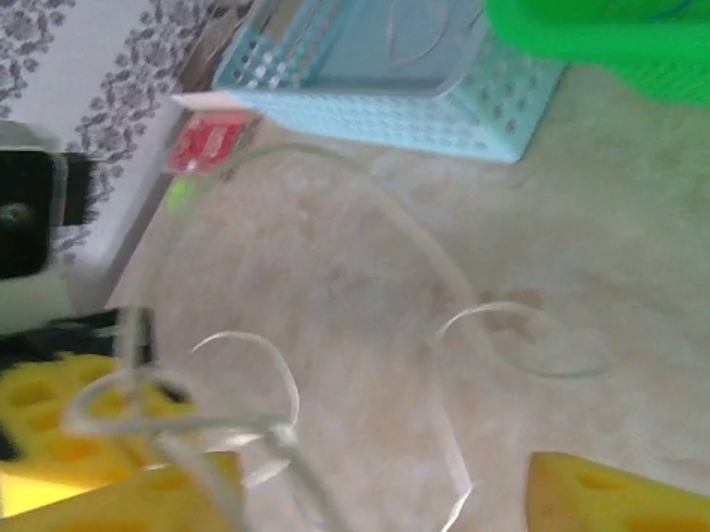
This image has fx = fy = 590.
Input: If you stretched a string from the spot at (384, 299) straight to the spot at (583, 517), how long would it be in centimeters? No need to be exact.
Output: About 31 cm.
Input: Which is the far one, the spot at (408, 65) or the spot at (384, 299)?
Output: The spot at (408, 65).
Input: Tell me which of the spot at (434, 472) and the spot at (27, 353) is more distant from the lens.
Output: The spot at (434, 472).
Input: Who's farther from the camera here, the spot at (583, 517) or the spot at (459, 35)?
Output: The spot at (459, 35).
